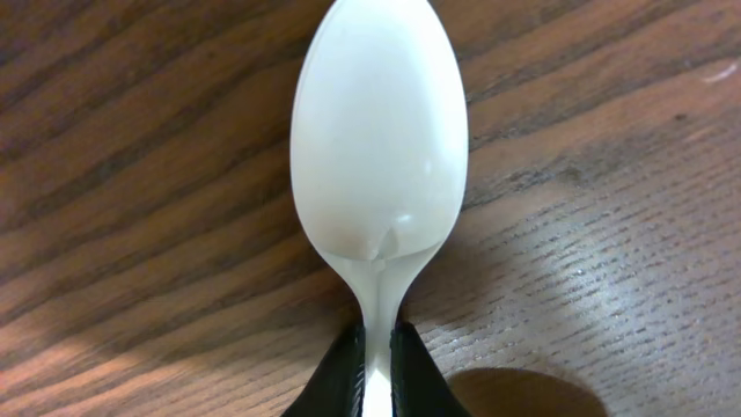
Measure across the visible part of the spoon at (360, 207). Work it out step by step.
Real size ≈ 3.5 cm
Edges: (296, 207), (459, 207)
Apparent size = 459 - 296 = 163 px
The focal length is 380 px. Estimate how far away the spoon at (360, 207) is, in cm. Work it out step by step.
Distance from the camera = focal length × real size / apparent size = 380 × 3.5 / 163 = 8.2 cm
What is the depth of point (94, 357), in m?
0.097
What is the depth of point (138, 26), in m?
0.073
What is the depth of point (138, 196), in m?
0.084
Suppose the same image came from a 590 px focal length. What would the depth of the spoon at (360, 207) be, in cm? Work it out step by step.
Distance from the camera = focal length × real size / apparent size = 590 × 3.5 / 163 = 12.7 cm
